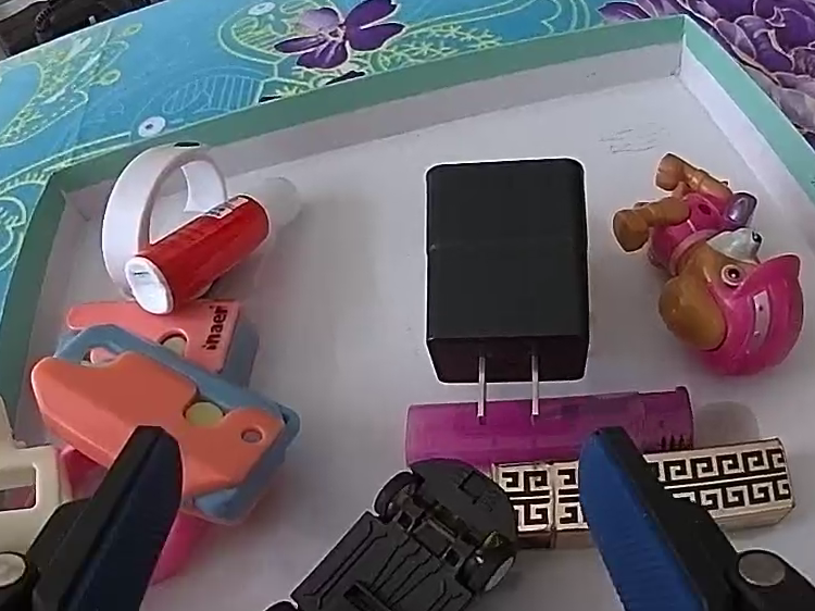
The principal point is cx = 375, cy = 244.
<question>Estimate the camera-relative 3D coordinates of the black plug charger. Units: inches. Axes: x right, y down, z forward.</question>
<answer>1.3, -0.3, 6.2</answer>
